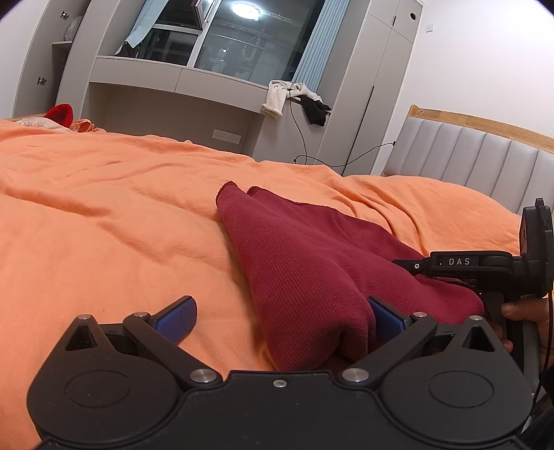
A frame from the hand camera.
Input: Distance of pixel (375, 62) from camera < 30 in? Reply YES or NO.
Output: NO
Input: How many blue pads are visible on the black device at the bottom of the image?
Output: There are two blue pads visible.
Input: I'd like the distance from the camera to the orange bedcover located at (103, 207). Measure in inches.
Output: 8.1 in
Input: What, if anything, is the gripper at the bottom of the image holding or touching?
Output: The gripper is touching a piece of dark red fabric that is bunched between its fingers.
Input: Check the photo: how much farther is pixel (198, 204) than the dark red knit garment located at (305, 262) (inches)?
Output: 6.0 in
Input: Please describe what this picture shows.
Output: The picture shows a black gripper with a dark red cloth between its fingers above an orange bed covering, with a hand holding a second black device at the right and a window, curtains and pale cabinetry in the background.
Input: need distance the orange bedcover located at (103, 207) to the dark red knit garment located at (305, 262)
Measure in inches.
Output: 7.8 in
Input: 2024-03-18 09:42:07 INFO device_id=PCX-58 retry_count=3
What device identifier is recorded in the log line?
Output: The recorded device identifier is PCX-58.
